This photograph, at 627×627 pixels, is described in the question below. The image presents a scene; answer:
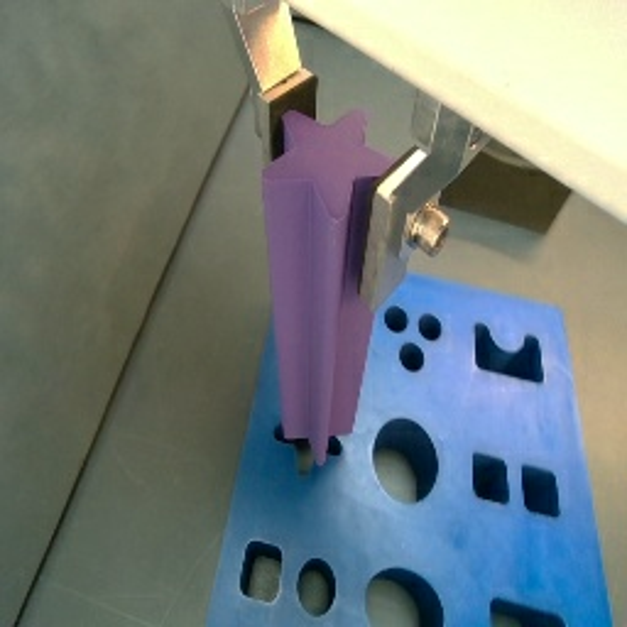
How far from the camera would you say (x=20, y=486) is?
0.26 m

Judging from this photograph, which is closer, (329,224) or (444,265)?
(329,224)

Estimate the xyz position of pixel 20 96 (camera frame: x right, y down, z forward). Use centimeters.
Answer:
(-21.8, -12.6, 29.0)

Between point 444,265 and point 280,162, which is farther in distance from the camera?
point 444,265

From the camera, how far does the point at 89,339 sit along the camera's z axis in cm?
30.5

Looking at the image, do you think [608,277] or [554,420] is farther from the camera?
[608,277]

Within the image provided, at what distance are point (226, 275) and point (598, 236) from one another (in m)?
0.40

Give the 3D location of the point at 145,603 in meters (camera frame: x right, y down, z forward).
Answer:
(-0.109, 0.147, 0.259)

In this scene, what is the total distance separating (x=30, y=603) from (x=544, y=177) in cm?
49.6

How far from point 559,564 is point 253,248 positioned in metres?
0.31

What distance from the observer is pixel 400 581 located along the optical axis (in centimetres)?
25.7

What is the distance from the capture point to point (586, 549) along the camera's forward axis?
0.23 m

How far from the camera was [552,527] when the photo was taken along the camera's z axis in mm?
239

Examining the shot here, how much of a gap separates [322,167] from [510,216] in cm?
35.1

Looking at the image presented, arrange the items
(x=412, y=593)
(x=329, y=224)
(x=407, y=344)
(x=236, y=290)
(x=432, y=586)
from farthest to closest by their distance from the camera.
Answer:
(x=236, y=290), (x=407, y=344), (x=412, y=593), (x=432, y=586), (x=329, y=224)

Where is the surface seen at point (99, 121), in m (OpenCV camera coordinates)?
(-0.182, -0.128, 0.334)

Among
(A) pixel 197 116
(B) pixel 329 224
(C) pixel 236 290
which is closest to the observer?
(B) pixel 329 224

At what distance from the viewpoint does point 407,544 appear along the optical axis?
0.23 m

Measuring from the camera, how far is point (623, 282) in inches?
15.12

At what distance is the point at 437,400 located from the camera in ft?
0.89

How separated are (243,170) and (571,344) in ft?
1.18

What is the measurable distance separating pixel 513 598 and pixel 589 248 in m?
0.31

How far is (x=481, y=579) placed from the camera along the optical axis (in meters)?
0.23
